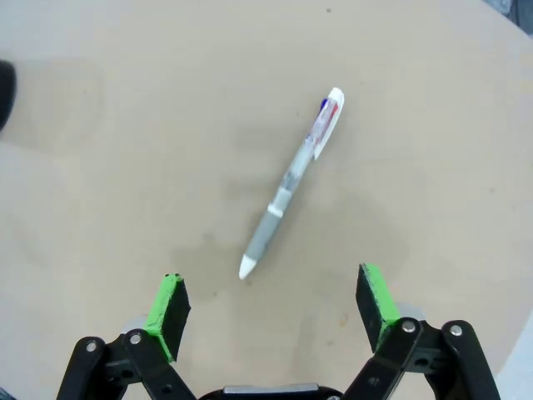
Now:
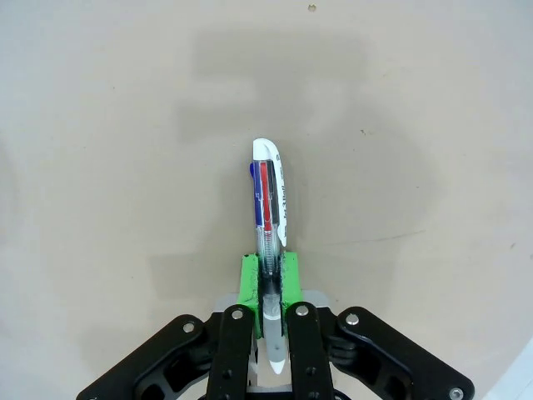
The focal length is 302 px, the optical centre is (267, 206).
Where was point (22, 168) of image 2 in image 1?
[112, 89]
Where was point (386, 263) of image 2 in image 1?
[382, 182]
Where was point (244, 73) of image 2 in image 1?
[283, 42]
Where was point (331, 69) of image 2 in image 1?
[336, 44]
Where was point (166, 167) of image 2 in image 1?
[227, 92]
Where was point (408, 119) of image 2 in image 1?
[388, 77]
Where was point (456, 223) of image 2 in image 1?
[435, 158]
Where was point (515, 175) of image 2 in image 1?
[479, 128]
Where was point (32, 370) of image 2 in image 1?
[43, 301]
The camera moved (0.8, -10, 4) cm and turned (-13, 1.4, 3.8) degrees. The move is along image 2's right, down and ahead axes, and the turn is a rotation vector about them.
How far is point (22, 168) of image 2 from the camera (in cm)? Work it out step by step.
In image 1: (112, 89)
Lens distortion: too large to triangulate
Depth ≈ 12.8 cm
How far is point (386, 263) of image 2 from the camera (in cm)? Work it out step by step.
In image 1: (382, 182)
Lens distortion: too large to triangulate
Depth ≈ 15.8 cm
